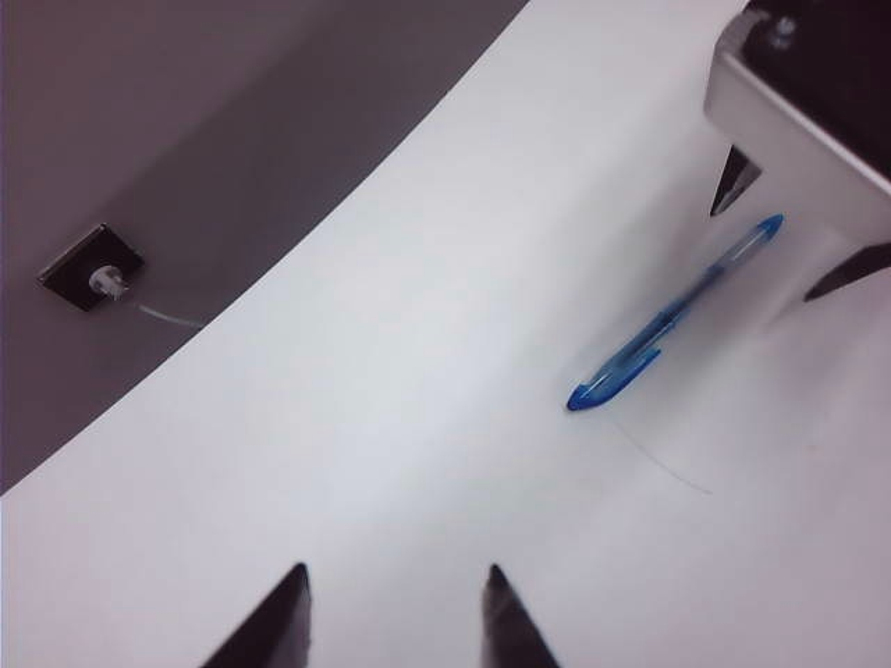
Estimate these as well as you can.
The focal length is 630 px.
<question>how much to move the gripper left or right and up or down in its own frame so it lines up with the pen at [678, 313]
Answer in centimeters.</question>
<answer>Move the gripper 11.8 centimeters to the right and 6.5 centimeters down.</answer>
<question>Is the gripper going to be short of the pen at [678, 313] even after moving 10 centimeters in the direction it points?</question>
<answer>Yes.</answer>
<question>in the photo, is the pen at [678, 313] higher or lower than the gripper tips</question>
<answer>In the photo, the pen at [678, 313] appears higher than the gripper tips.</answer>
